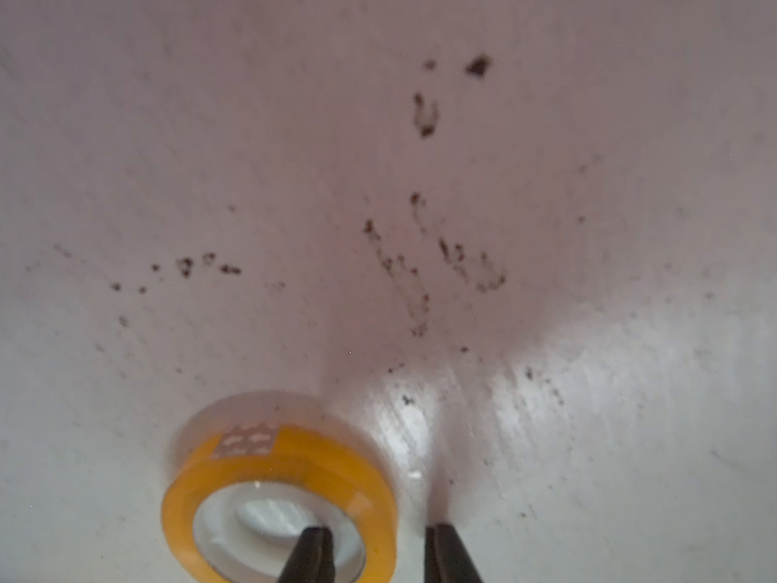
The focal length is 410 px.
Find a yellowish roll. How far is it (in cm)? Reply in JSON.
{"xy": [258, 464], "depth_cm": 8.3}
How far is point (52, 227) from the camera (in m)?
0.07
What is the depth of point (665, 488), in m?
0.09
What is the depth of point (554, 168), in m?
0.06
